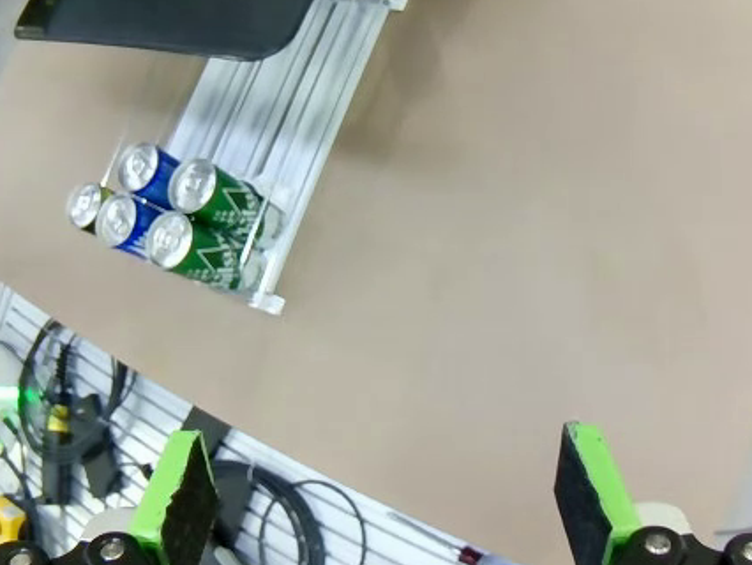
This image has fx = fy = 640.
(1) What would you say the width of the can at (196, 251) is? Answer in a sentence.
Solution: It's about 4.8 centimeters across.
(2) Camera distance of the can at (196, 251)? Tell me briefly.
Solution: Roughly 54.4 centimeters.
